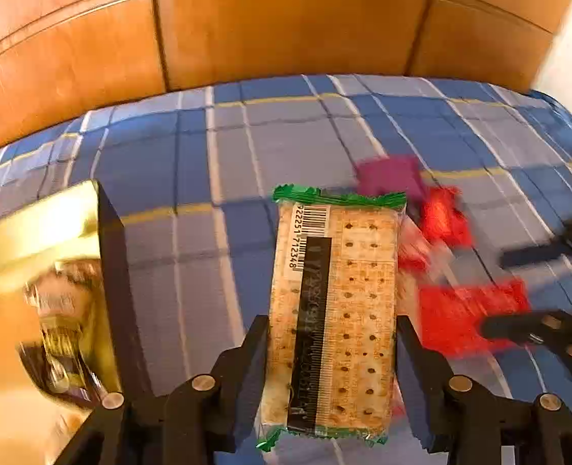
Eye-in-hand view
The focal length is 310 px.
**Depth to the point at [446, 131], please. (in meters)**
Somewhere near 0.358 m.

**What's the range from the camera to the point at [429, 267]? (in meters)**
It's roughly 0.214 m from the lens.

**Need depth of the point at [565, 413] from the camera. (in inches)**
Depth: 1.7 in.

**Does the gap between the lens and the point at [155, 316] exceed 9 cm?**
Yep.

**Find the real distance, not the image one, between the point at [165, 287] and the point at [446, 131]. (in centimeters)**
Looks like 37.3 cm.

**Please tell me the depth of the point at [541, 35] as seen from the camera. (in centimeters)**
The camera is 40.6 cm from the point at [541, 35].

